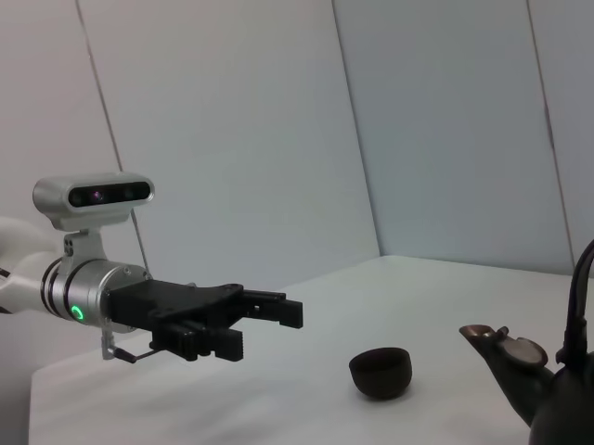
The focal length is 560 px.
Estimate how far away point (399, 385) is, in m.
0.453
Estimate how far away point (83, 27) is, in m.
0.768
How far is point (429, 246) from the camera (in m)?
0.893
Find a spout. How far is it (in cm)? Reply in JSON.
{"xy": [506, 356], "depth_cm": 28.8}
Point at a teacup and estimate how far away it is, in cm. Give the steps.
Position in the image: (380, 372)
Opposite edges: (353, 379), (411, 369)
Size in the image = sqrt((411 - 353)**2 + (379 - 369)**2) = 59 px
Real size ~ 4.8 cm
Depth = focal length * real size / size in the image = 560 * 4.8 / 59 = 45.6 cm
